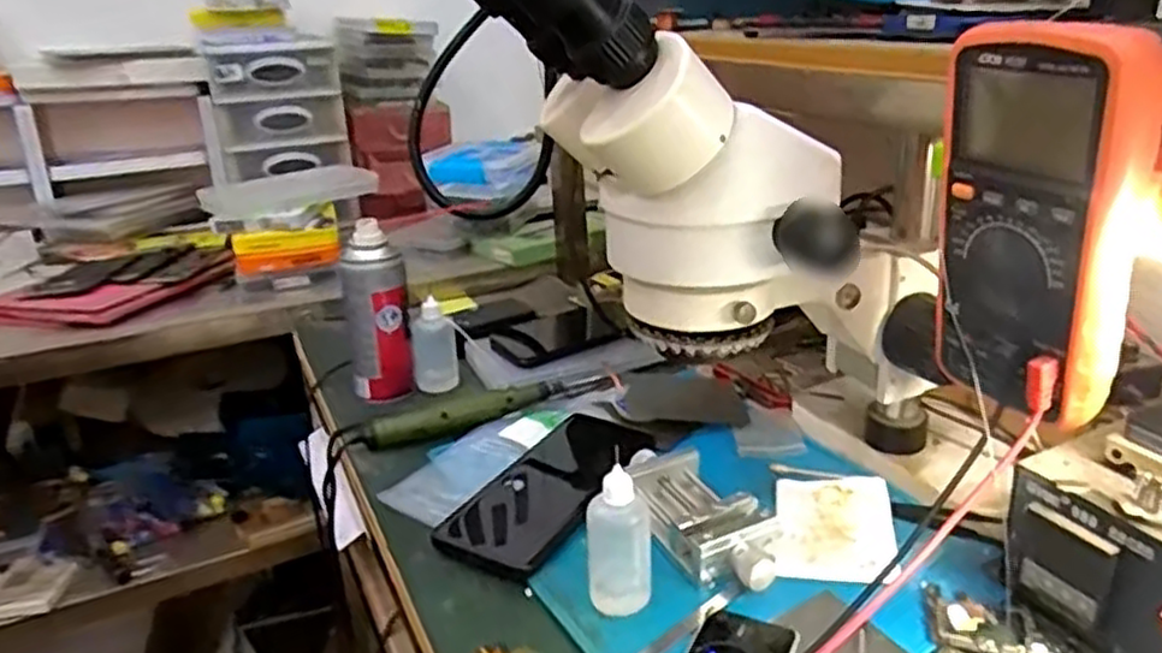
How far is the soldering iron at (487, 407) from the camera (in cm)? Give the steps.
Edges: (372, 449), (614, 374)
Real span across the view ~ 20.8 cm
Apparent span = sqrt((614 - 372)**2 + (449 - 374)**2) = 253 px
Focal length ~ 820 px
Depth = focal length * real span / apparent span = 820 * 20.8 / 253 = 67.4 cm
